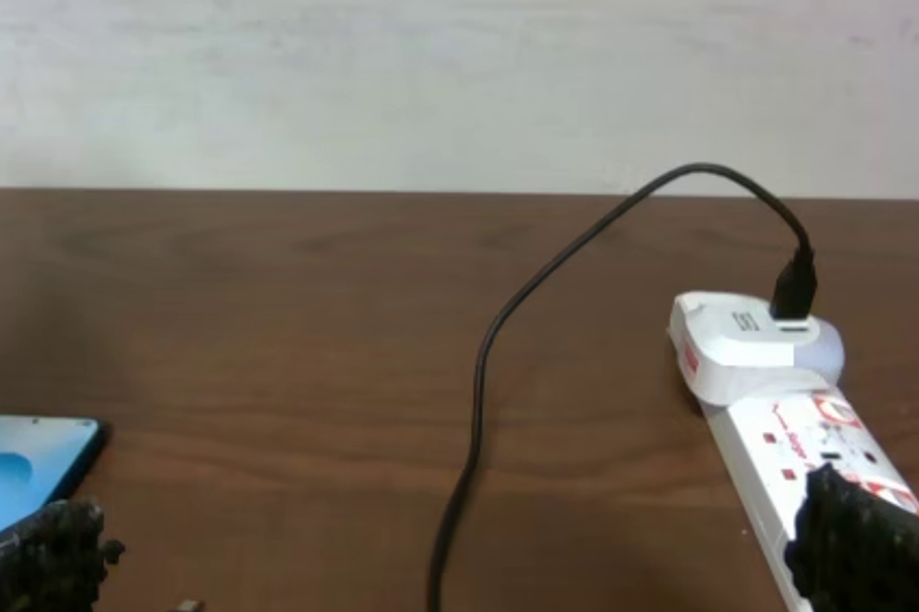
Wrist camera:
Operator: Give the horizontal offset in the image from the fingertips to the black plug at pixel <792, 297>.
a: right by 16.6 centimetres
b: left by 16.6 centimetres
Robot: a
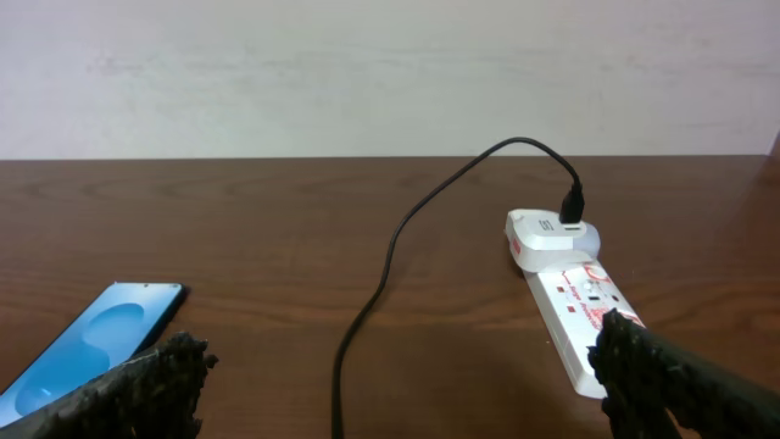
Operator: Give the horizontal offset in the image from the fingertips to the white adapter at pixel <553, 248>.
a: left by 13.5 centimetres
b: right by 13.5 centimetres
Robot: b
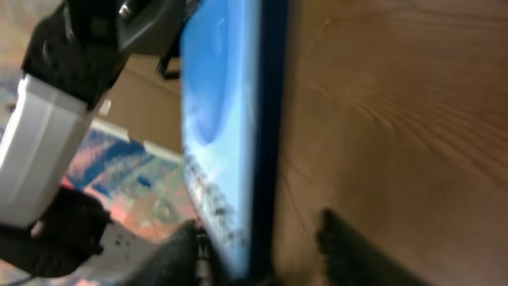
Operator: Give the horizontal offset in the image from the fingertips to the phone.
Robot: Left by 0.7 centimetres
